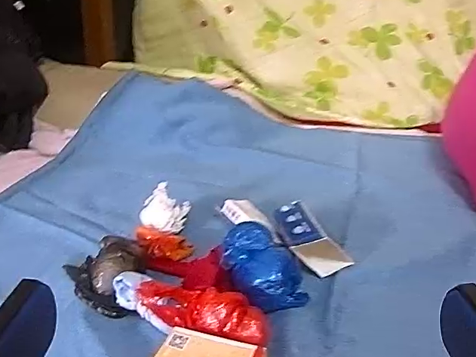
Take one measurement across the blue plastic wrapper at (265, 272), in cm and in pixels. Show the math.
True span: about 10.2 cm
Opposite edges: (226, 233), (299, 306)
Span in the image = sqrt((299 - 226)^2 + (306 - 233)^2) = 103 px
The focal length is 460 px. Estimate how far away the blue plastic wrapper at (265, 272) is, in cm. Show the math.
Distance = focal length * true span / span in the image = 460 * 10.2 / 103 = 45.6 cm
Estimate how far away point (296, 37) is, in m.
1.09
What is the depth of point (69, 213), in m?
0.61
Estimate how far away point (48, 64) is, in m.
1.14
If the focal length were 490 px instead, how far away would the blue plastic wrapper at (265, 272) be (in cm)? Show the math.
Distance = focal length * true span / span in the image = 490 * 10.2 / 103 = 48.5 cm
